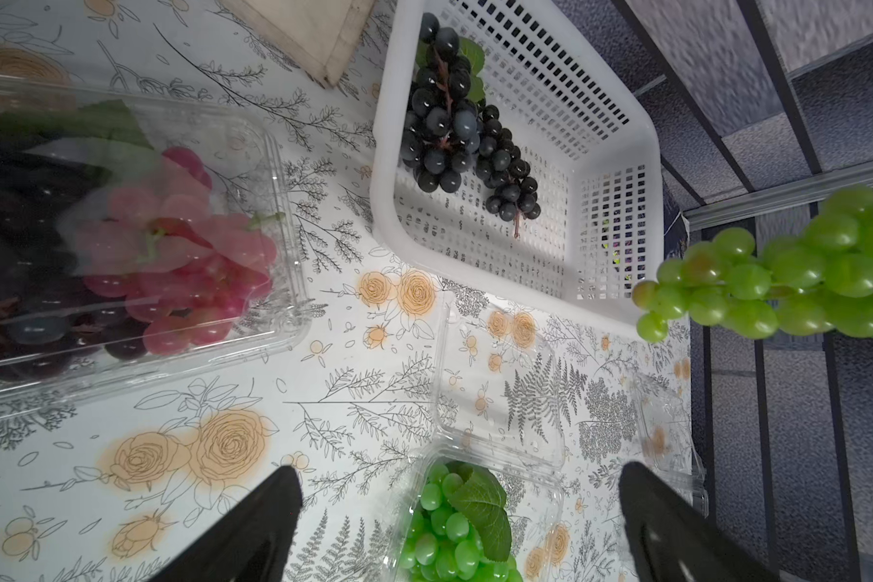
Q: how far sideways is the lid located at (x=501, y=377) from the tool tip
1. 5.0 cm to the left
2. 5.0 cm to the right
A: 2.
Q: how far left-right is the green leaf located at (x=478, y=499) relative to the hand
A: 1.9 cm to the right
Q: Along the approach axis only, how far from the fingertips to the green leaf located at (x=478, y=499)?
1. 17.6 cm
2. 10.6 cm
3. 6.4 cm
4. 29.1 cm
A: 2.
Q: Give the lateral move that would center the gripper on the white perforated plastic basket located at (x=579, y=257).
1. 16.4 cm to the left
2. 16.4 cm to the right
A: 2.
Q: is the container located at (x=133, y=239) more right than the gripper fingers
1. No
2. Yes
A: 1.
